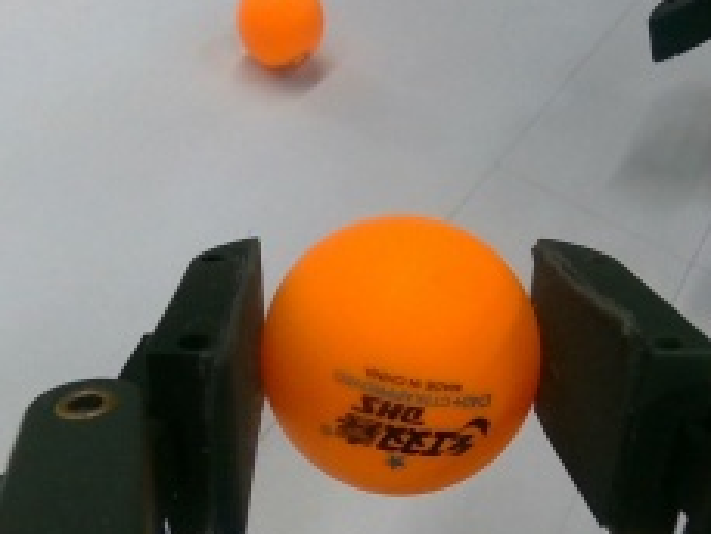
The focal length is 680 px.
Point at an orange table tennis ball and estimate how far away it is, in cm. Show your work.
Position in the image: (277, 17)
Edges: (237, 24), (321, 24)
Size in the image = 321 − 237 = 84 px
Actual size ≈ 3.8 cm
Depth = focal length × actual size ÷ size in the image = 680 × 3.8 ÷ 84 = 30.8 cm
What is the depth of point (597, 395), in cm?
8.3
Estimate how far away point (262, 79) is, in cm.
31.8
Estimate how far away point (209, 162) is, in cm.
28.3
